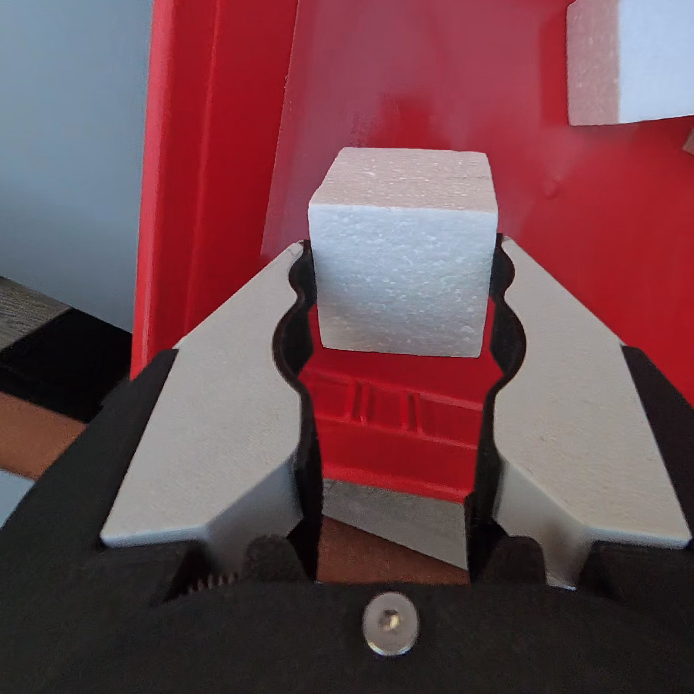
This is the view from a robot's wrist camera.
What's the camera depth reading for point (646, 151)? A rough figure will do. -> 0.20 m
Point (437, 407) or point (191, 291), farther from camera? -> Point (437, 407)
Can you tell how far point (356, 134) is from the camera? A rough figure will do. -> 0.21 m
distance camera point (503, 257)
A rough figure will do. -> 0.12 m
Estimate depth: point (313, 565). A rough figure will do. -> 0.20 m
